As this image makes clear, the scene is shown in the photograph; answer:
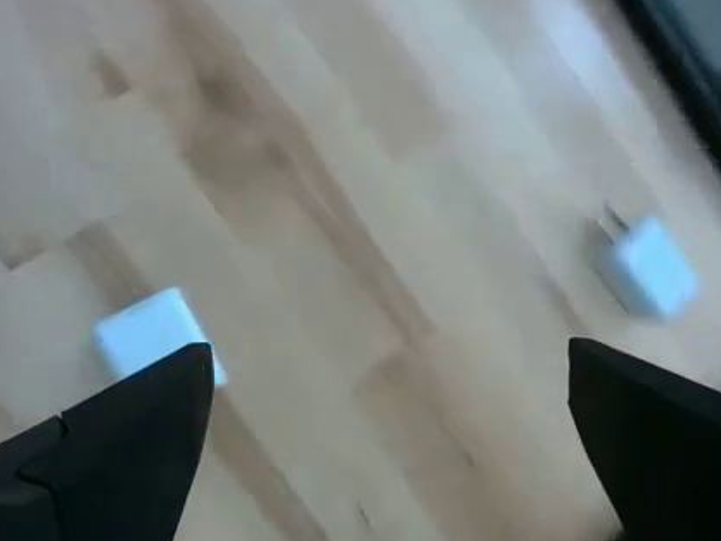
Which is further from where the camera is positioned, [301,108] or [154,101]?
[301,108]

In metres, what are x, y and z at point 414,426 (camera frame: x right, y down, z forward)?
(0.026, 0.076, 0.277)

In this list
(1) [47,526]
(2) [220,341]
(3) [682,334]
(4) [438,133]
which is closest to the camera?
(1) [47,526]

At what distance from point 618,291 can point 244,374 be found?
20.9 centimetres

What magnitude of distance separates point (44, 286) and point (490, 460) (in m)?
0.23

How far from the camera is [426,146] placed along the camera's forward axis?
0.30 meters

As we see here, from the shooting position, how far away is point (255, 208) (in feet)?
0.88

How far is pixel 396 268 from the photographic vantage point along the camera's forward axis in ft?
0.93

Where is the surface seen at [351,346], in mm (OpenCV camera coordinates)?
(-4, 37, 273)

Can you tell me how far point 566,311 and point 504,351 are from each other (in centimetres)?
4.5

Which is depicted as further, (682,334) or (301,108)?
(682,334)

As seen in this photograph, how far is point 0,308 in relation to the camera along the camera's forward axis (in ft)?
0.76

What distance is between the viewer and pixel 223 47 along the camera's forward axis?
0.897 feet

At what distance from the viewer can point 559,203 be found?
1.043 feet

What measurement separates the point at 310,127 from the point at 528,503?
0.22 metres

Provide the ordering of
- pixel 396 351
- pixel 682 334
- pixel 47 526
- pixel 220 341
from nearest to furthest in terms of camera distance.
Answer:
1. pixel 47 526
2. pixel 220 341
3. pixel 396 351
4. pixel 682 334

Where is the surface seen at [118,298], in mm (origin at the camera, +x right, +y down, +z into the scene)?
(-106, 12, 245)

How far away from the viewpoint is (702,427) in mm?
72

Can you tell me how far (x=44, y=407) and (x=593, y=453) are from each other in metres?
0.22

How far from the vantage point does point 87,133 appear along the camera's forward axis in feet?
0.82

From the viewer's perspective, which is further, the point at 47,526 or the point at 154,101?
the point at 154,101

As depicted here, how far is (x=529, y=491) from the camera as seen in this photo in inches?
11.41
